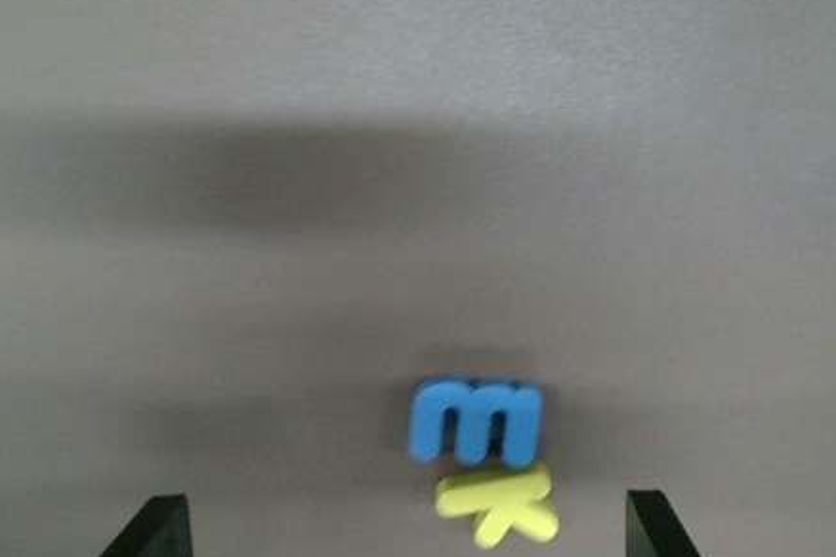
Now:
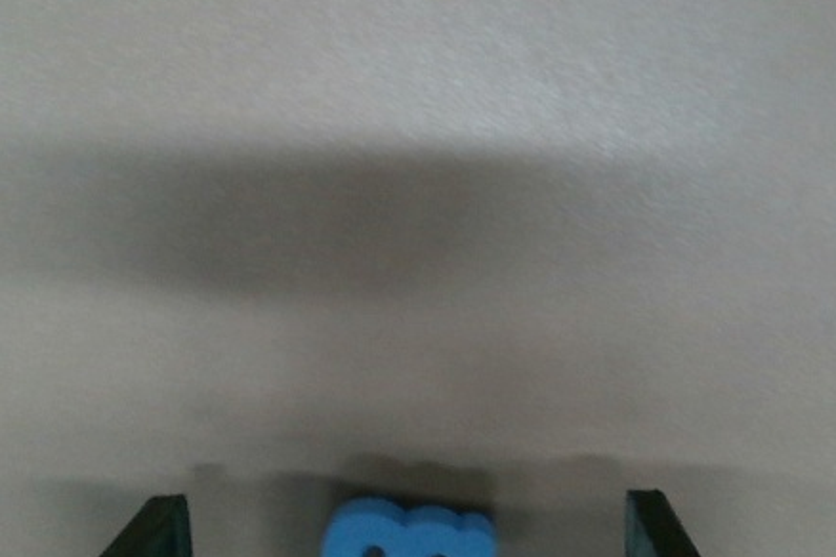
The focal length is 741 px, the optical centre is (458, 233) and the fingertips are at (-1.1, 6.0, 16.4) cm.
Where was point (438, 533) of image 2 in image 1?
[498, 394]
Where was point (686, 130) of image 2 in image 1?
[666, 84]
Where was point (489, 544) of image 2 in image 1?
[537, 400]
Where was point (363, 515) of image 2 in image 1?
[442, 385]
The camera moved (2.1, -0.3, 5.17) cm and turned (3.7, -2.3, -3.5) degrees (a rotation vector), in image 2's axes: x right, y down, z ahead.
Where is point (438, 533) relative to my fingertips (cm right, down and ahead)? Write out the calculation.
Same point in image 1: (498, 394)
Lens distortion: small
With the camera's turn undone = (498, 394) rotated by (-3.7, 2.3, 3.5) degrees = (517, 449)
Parallax in y = 449 - 533 = -84 px
Pixels from centre = 449 - 233 = 216 px
Depth = (focal length * move down - pixels from centre * move ahead) / parallax = (741 * (-0.3) - 216 * 5.17) / (-84) = (-222.3 - 1116.72) / (-84) = -1339.02 / (-84) = 15.9 cm
Right of the camera = (x - centre x) * depth / focal length = (438 - 458) * 15.9 / 741 = -0.4 cm
Down from the camera = (y - centre y) * depth / focal length = (533 - 233) * 15.9 / 741 = 6.4 cm
From the fingertips = (right, down, depth) - fingertips = (-0.4, 6.4, 15.9) - (-1.1, 6.0, 16.4) = (0.7, 0.4, -0.5) cm
Between the fingers? yes
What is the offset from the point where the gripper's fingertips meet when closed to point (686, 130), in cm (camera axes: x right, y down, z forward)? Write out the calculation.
Same point in image 1: (666, 84)
Lens distortion: small, but the parallax is too slight for a reliable depth
Estimated depth ~ 15.6 cm
Right of the camera = (x - centre x) * depth / focal length = (686 - 458) * 15.6 / 741 = 4.8 cm
Down from the camera = (y - centre y) * depth / focal length = (130 - 233) * 15.6 / 741 = -2.2 cm
From the fingertips = (right, down, depth) - fingertips = (4.8, -2.2, 15.6) - (-1.1, 6.0, 16.4) = (5.9, -8.2, -0.8) cm
Between the fingers? no
